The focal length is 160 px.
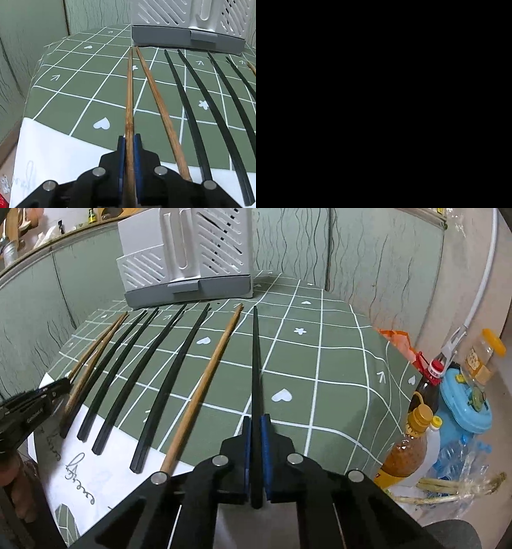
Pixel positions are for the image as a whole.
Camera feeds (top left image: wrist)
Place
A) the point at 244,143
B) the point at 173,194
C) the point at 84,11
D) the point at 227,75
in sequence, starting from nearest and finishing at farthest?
the point at 173,194 < the point at 244,143 < the point at 227,75 < the point at 84,11

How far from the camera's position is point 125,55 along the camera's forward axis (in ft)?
0.806

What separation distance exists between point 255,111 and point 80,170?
0.659 ft

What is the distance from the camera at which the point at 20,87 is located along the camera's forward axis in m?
0.606

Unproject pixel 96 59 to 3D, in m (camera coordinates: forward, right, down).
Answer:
(0.238, -0.050, -0.070)

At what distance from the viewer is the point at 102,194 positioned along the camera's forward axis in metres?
0.068

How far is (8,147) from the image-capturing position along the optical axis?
0.568 meters

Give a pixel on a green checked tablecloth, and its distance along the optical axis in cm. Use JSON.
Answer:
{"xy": [81, 96], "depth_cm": 17.3}

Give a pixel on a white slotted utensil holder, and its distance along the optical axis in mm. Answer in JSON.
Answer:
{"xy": [178, 4], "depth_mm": 214}

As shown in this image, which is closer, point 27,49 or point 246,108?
point 246,108

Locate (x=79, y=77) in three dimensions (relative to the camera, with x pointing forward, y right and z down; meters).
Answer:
(0.203, -0.064, -0.036)

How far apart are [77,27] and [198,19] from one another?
0.767 metres

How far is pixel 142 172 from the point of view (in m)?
0.080

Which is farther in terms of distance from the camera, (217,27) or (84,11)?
(84,11)

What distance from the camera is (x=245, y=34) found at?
0.232 metres

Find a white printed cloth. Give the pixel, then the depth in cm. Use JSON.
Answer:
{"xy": [55, 158], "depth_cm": 11.7}

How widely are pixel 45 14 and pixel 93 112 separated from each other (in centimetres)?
75.4

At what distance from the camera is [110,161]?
0.297 ft

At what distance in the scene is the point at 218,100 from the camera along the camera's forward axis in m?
0.163

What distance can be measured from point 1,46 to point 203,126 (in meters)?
0.697
